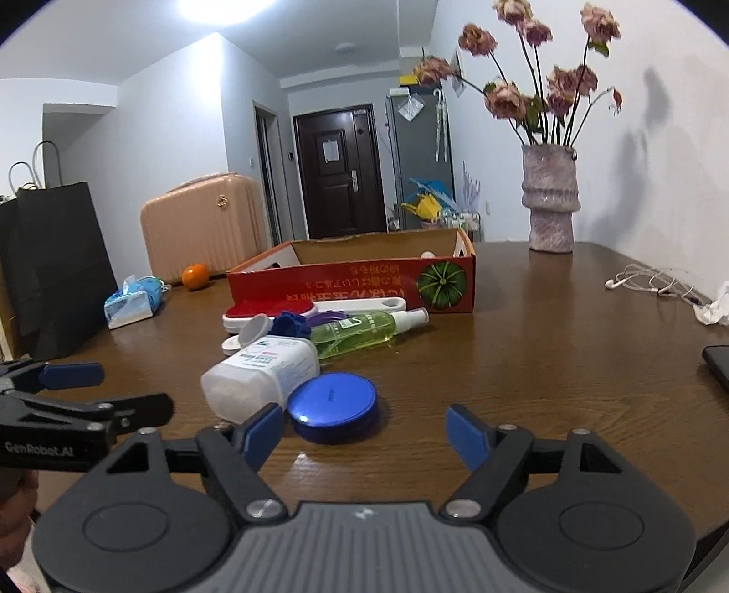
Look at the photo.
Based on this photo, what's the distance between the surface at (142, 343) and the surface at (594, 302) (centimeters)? They're about 66.5cm apart.
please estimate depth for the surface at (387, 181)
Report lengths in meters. Around 4.630m.
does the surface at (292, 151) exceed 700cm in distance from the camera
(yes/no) no
